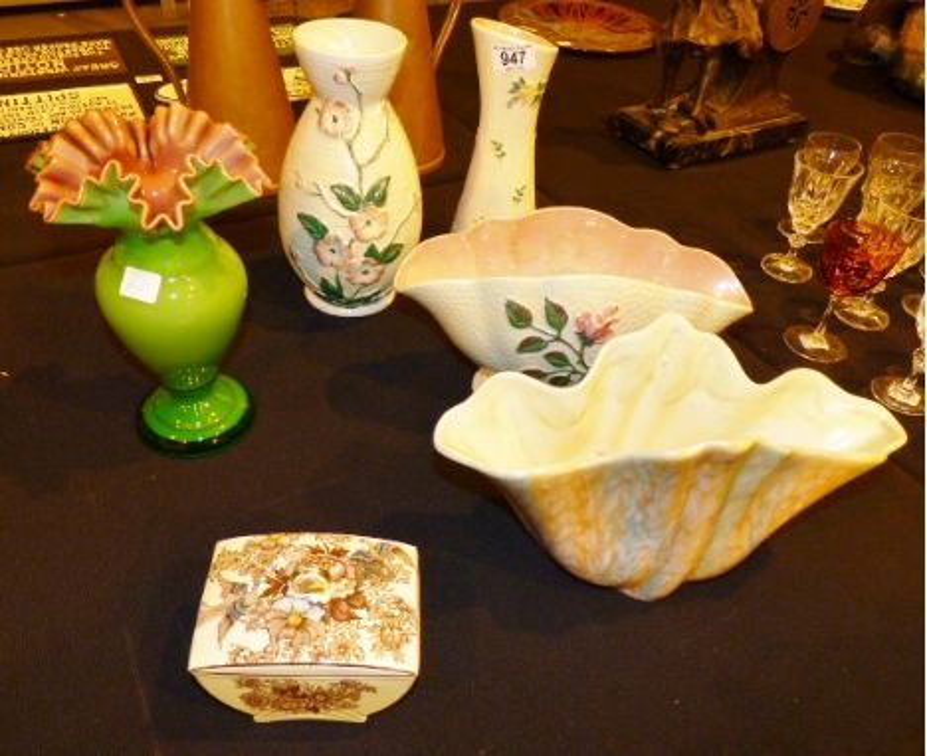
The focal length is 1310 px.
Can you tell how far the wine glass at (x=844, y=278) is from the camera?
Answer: 101.7cm
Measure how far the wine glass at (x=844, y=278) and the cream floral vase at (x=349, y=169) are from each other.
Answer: 39.0cm
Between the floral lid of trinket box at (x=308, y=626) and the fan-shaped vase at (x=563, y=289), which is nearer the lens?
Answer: The floral lid of trinket box
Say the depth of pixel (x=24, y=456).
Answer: 90.7cm
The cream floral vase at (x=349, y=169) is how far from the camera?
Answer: 95.0cm
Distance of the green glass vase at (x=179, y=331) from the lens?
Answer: 85.0cm
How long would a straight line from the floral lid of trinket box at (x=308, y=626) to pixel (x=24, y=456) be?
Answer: 28.3cm
